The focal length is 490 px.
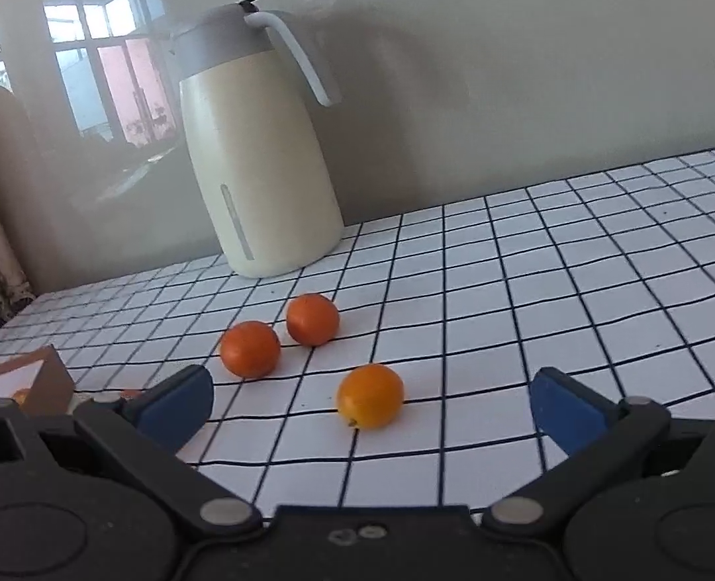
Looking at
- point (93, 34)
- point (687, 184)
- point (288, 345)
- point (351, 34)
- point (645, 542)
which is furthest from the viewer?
point (93, 34)

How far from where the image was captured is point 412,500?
0.207 m

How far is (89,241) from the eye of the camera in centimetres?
68.5

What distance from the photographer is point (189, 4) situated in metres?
0.504

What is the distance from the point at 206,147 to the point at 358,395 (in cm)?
30.9

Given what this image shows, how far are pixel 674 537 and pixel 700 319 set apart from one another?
250 mm

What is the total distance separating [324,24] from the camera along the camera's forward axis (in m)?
0.496

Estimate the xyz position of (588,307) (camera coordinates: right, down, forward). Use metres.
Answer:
(0.147, 0.013, 0.291)

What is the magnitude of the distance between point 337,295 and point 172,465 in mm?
349

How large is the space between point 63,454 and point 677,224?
1.372ft

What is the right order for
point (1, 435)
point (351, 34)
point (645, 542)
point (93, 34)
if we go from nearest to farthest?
point (645, 542)
point (1, 435)
point (351, 34)
point (93, 34)

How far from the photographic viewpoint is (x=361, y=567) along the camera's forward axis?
5.0cm

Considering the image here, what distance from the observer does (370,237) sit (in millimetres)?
517

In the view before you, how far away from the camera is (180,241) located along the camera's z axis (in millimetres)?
652

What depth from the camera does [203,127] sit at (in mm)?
437

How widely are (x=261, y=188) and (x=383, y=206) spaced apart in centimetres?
17.8

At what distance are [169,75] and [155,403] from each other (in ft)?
1.872

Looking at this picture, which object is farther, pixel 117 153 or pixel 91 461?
pixel 117 153

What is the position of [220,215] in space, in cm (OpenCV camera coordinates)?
(-13.6, -7.3, 47.2)

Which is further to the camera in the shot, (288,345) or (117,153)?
(117,153)

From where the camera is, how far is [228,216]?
464mm

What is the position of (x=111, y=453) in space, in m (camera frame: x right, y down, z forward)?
(-0.039, 0.027, 0.069)

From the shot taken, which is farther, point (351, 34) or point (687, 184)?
point (351, 34)
